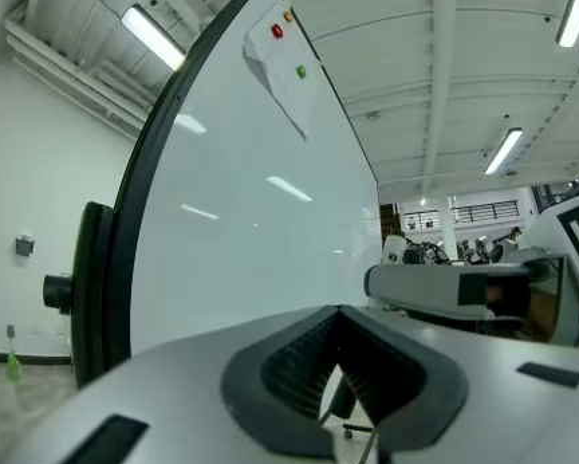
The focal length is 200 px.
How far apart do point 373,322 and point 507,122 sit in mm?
3139

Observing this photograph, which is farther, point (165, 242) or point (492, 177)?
point (492, 177)

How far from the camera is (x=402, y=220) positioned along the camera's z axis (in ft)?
12.633

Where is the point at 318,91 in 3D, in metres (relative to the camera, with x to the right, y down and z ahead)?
(0.057, -0.344, 0.427)

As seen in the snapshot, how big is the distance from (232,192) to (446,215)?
4.390 metres

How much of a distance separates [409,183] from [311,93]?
3416 millimetres

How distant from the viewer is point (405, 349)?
0.059 meters

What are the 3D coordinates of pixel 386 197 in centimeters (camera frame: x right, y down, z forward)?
(186.2, -65.3, 355.4)

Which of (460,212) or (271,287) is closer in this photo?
(271,287)

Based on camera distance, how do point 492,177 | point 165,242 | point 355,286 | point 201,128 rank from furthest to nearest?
point 492,177
point 355,286
point 201,128
point 165,242

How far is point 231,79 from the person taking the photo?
8.05 inches

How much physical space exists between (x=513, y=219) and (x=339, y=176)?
594.2 cm

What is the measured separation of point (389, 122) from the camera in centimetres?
189.5

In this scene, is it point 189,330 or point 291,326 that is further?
point 189,330

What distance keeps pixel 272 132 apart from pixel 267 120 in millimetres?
19

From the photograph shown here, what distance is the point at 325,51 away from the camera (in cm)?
121.8

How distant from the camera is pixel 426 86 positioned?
131.9cm

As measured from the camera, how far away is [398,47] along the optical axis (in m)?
1.042

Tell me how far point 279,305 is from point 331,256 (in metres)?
0.199

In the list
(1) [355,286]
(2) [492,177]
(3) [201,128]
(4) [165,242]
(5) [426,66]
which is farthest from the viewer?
(2) [492,177]

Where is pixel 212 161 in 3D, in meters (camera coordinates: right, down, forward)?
(-0.078, -0.067, 0.193)

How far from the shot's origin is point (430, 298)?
0.099 meters

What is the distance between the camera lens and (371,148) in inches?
94.34
